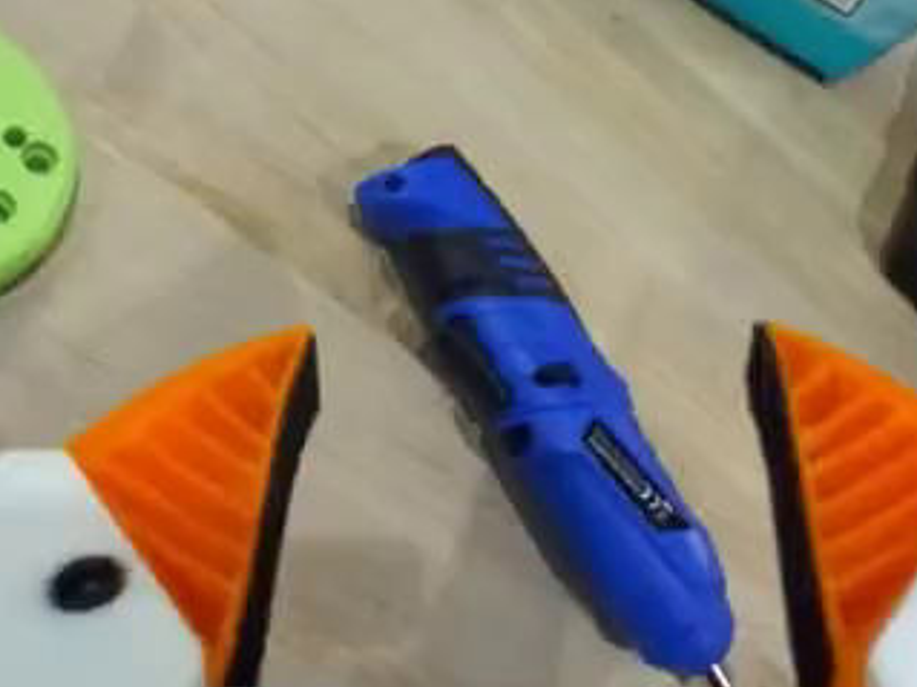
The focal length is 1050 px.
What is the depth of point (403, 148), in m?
0.387
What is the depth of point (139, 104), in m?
0.345
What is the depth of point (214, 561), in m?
0.126
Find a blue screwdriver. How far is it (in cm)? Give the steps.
Position in the image: (541, 392)
Endpoints: (412, 159), (698, 674)
Apparent span = sqrt((698 - 412)^2 + (674 - 159)^2) = 589 px
Physical span ≈ 19.5 cm
Distance from the camera = focal length * physical span / apparent span = 1050 * 19.5 / 589 = 34.8 cm
